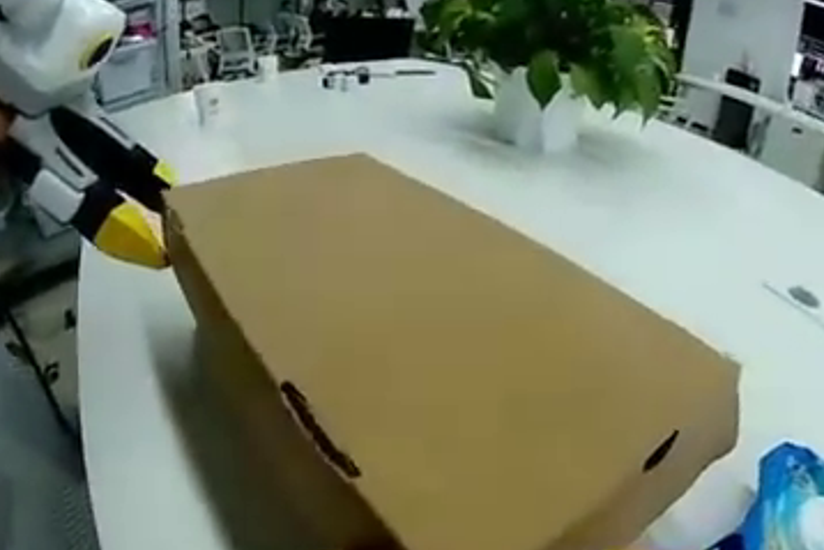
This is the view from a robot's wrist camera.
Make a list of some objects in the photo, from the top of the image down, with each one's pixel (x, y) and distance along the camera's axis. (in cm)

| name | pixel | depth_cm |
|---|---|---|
| white office chair | [295, 37] | 477.8 |
| white office chair | [235, 54] | 428.7 |

